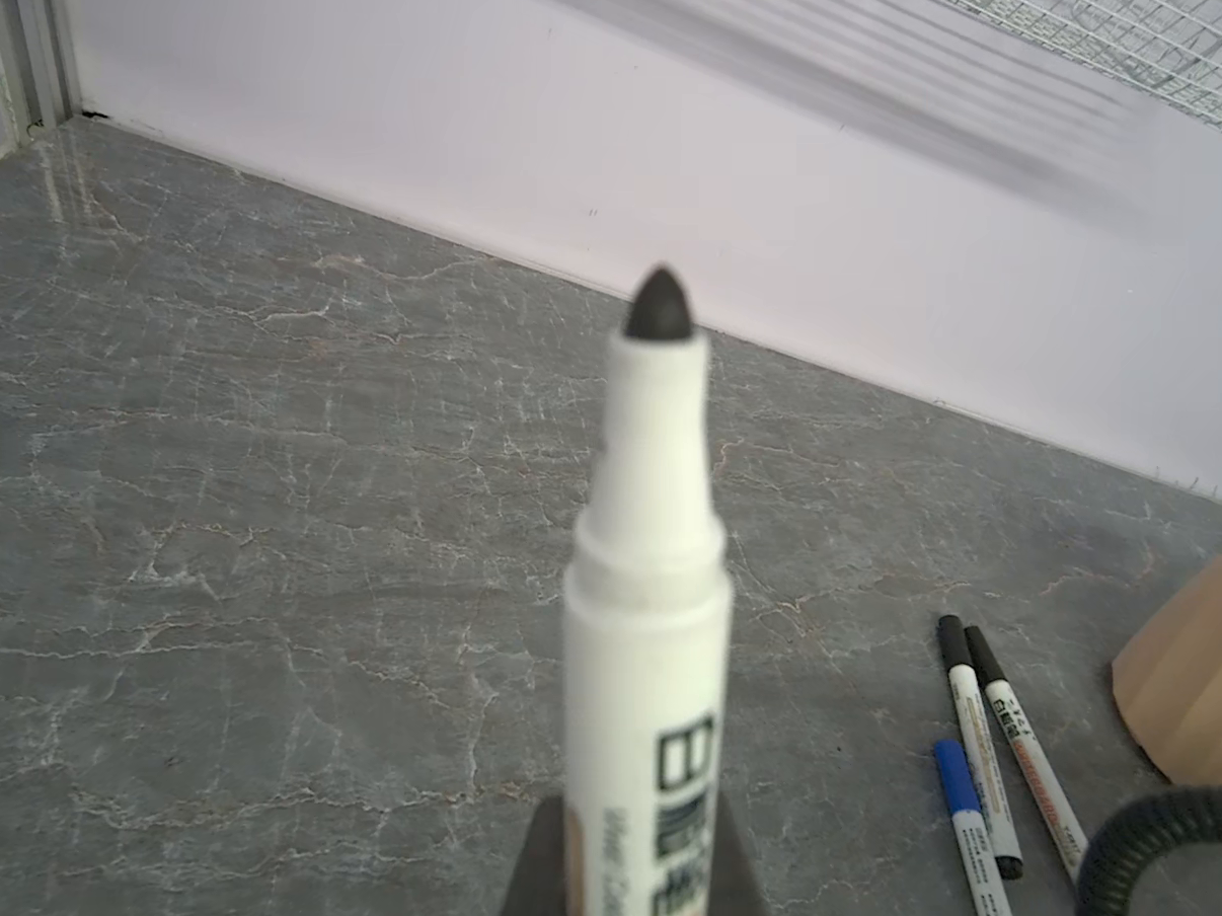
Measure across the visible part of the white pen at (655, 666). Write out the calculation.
Real size ≈ 1.3 cm
Edge pixels: (564, 666), (726, 666)
Size in pixels = 726 − 564 = 162 px
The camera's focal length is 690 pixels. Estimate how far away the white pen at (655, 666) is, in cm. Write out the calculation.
Distance = focal length × real size ÷ size in pixels = 690 × 1.3 ÷ 162 = 5.5 cm
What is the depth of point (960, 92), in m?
0.497
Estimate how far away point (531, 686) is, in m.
0.311
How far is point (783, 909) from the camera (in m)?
0.283
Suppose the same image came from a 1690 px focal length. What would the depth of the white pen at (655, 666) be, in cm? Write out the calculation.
Distance = focal length × real size ÷ size in pixels = 1690 × 1.3 ÷ 162 = 13.6 cm
